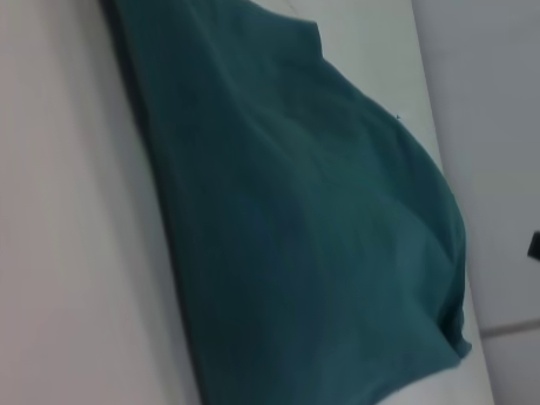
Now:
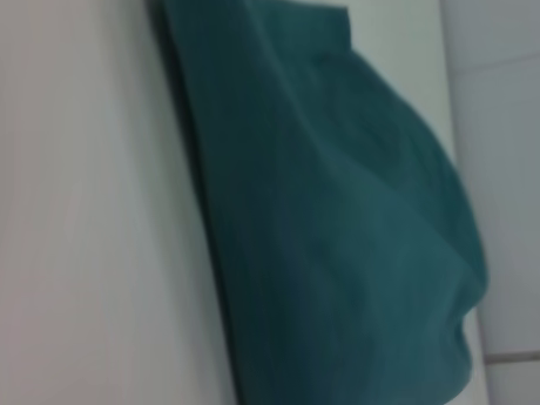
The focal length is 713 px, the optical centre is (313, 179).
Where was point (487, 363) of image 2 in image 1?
[483, 337]
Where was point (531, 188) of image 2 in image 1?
[510, 168]
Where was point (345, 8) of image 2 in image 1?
[315, 24]
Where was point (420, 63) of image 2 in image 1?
[394, 60]
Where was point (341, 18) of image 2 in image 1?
[310, 31]
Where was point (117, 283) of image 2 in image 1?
[136, 303]
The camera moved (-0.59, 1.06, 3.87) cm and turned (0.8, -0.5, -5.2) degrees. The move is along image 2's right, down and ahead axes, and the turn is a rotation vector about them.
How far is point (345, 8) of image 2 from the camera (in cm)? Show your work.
In image 1: (315, 24)
Lens distortion: small
With the camera's turn undone = (315, 24) rotated by (-0.8, 0.5, 5.2) degrees = (335, 35)
Shift in y = 35 - 8 = 27 px
Pixels from centre = 35 - 179 = -144 px
Depth = (focal length * move down - pixels from centre * move ahead) / shift = (713 * 1.06 - (-144) * 3.87) / 27 = (755.78 - (-557.28)) / 27 = 1313.06 / 27 = 48.6 cm
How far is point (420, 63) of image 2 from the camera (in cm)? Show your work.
In image 1: (394, 60)
Lens distortion: small
With the camera's turn undone = (394, 60) rotated by (-0.8, 0.5, 5.2) degrees = (410, 78)
Shift in y = 78 - 63 = 15 px
Pixels from centre = 78 - 179 = -101 px
Depth = (focal length * move down - pixels from centre * move ahead) / shift = (713 * 1.06 - (-101) * 3.87) / 15 = (755.78 - (-390.87)) / 15 = 1146.65 / 15 = 76.4 cm
